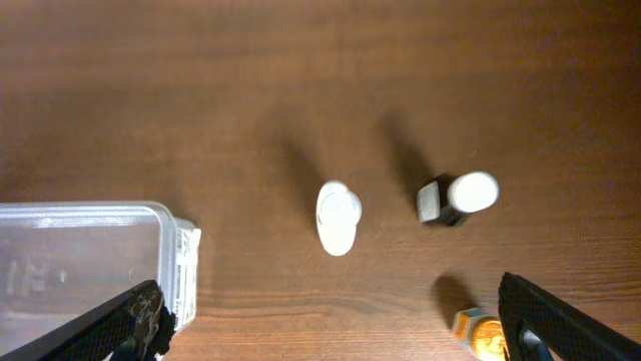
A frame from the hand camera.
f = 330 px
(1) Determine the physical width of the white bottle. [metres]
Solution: It's about 0.033 m across.
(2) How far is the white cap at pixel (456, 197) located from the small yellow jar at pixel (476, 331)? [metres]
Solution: I'd say 0.133 m.
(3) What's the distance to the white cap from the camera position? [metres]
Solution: Roughly 0.263 m.
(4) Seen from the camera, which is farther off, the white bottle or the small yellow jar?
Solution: The small yellow jar is further.
